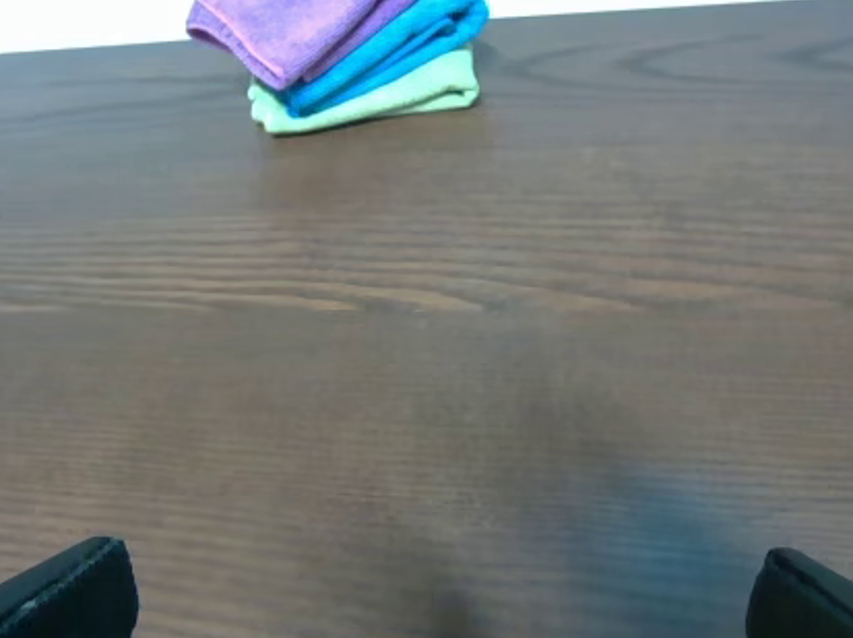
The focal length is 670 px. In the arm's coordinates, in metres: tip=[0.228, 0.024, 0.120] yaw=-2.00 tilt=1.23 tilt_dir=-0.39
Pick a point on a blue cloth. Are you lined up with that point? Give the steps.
Blue cloth: pixel (443, 19)
Spot straight below the gripper: below the image
Gap right in the image ≈ -0.005 m
Gap up in the image ≈ 0.417 m
Image right, in the arm's axes = (cos(yaw), sin(yaw)) = (cos(-2.00), sin(-2.00)) = (-0.416, -0.909)
Image up, in the arm's axes = (-sin(yaw), cos(yaw)) = (0.909, -0.416)
Move = gap right × image right + gap up × image up = -0.005 × (-0.416, -0.909) + 0.417 × (0.909, -0.416) = (0.381, -0.169) m
Target = tip + move = (0.228, 0.024) + (0.381, -0.169) = (0.609, -0.145) m
Length of the move = √(0.381² + (-0.169)²) = 0.417 m
Lined up (within 0.02 m)? 0.417 ≥ 0.02, so no
